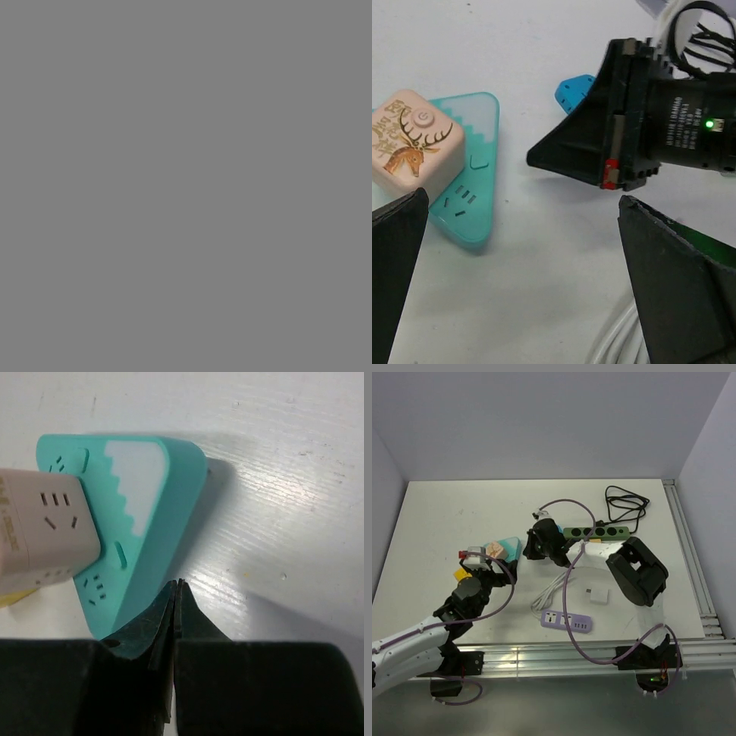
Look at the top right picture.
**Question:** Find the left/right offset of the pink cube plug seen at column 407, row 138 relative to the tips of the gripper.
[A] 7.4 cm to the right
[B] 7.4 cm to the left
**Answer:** B

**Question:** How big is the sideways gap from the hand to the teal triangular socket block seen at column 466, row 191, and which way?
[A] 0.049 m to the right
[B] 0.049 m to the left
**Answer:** B

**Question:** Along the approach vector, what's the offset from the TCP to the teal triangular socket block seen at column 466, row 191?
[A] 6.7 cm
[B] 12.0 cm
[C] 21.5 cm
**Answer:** A

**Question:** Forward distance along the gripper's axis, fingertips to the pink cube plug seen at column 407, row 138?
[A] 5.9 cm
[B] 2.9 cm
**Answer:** A

